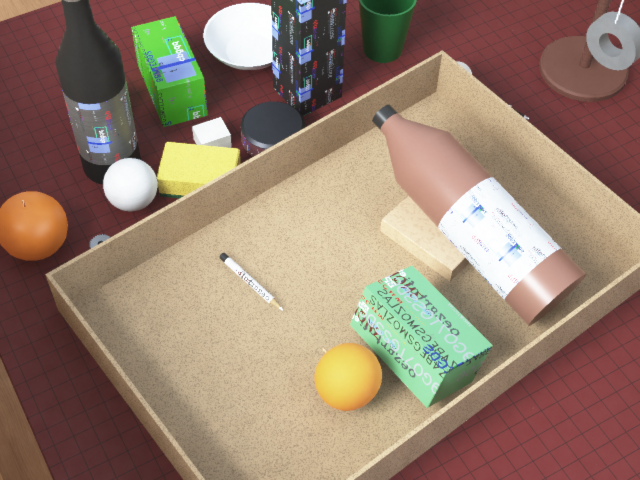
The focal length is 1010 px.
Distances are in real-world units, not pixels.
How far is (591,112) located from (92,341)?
74.8cm

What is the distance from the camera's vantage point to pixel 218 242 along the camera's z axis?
1255mm

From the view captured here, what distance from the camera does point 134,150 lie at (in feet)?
4.245

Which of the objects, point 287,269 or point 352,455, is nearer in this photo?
point 352,455

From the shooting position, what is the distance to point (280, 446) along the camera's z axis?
1.096m

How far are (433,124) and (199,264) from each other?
0.383 m

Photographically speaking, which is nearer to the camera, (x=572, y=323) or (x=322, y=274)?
(x=572, y=323)

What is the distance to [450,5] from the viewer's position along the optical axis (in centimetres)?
152.7

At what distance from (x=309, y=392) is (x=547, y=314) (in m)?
0.301

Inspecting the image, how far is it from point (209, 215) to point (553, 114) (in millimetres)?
501

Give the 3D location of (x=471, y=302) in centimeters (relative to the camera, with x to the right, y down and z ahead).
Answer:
(18.1, 7.5, 121.0)

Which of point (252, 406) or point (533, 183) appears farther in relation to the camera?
point (533, 183)

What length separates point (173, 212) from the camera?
1.206 meters

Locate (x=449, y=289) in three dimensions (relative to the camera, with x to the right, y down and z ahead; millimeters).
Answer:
(156, 60, 1220)

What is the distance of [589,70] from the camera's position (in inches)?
56.30

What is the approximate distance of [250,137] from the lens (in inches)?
51.82

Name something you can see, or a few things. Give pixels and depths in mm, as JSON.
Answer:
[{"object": "bottle", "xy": [479, 216], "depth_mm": 1154}, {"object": "sponge", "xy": [192, 167], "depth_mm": 1281}]

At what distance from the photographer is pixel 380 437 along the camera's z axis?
110.5 cm
